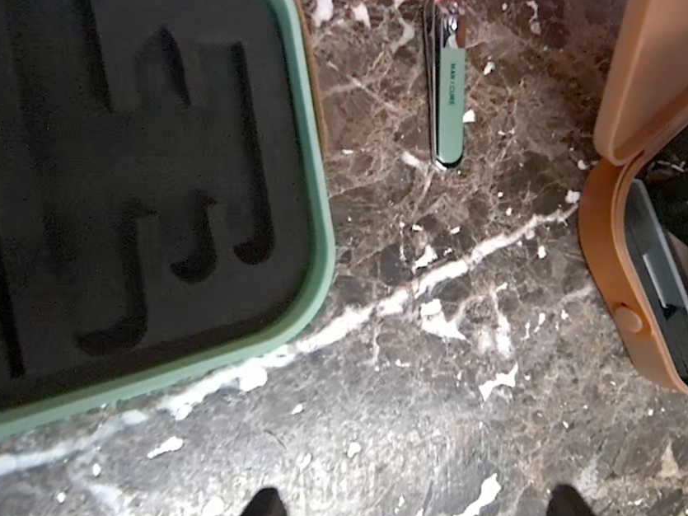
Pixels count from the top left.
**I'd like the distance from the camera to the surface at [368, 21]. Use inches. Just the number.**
7.1

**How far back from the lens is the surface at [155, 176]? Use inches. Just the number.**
6.0

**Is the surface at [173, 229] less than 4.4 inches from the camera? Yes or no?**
no

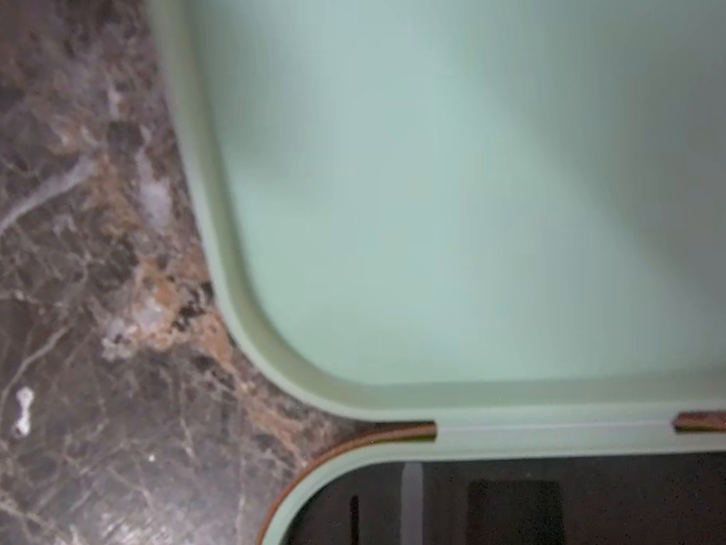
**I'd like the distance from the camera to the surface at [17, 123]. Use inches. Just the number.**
4.9

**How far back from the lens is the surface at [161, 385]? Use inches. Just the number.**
4.5

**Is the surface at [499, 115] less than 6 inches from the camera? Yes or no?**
yes

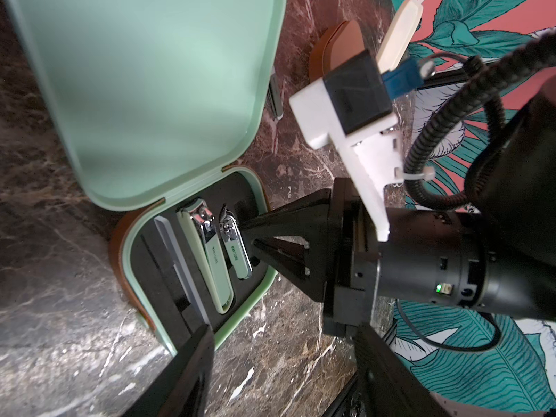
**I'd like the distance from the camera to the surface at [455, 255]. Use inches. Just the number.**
5.1

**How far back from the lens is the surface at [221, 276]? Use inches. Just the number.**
6.8

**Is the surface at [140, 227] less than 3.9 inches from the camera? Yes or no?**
no

